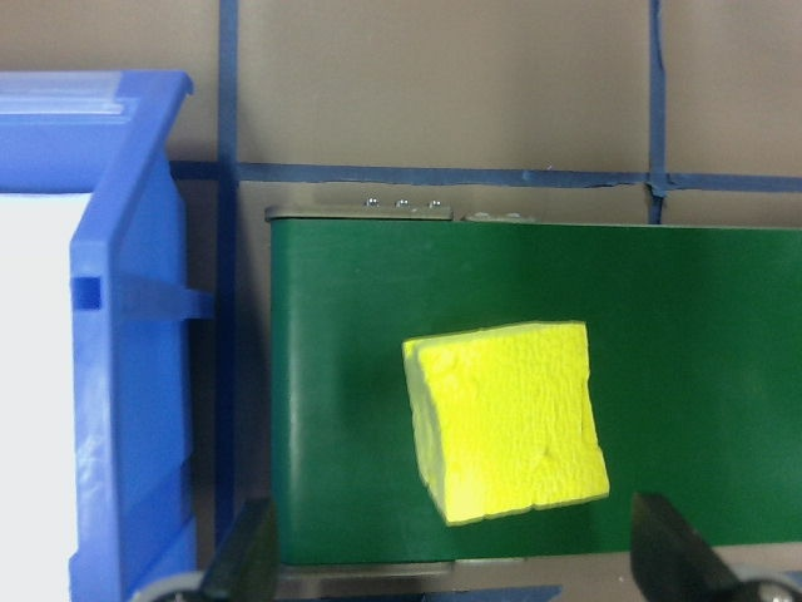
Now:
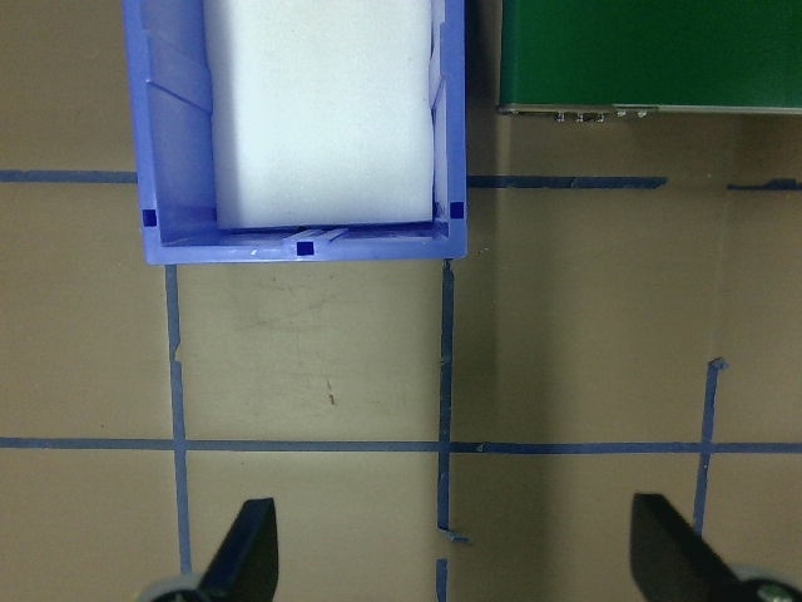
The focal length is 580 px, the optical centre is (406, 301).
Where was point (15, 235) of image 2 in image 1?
out of view
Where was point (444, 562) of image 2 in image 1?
out of view
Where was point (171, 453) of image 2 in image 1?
out of view
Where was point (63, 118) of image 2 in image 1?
out of view
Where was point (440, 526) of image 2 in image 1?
out of view
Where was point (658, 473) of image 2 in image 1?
out of view
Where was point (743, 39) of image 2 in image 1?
[648, 453]
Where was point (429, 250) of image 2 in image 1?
out of view
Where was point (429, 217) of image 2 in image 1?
out of view
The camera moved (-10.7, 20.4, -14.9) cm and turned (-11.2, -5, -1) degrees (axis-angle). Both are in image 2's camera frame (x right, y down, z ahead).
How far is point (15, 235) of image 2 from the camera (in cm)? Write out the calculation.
Same point in image 1: out of view, so can't triangulate
Estimated depth ≈ 49.6 cm
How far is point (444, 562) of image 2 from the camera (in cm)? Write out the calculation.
Same point in image 1: out of view, so can't triangulate
Estimated depth ≈ 54.7 cm
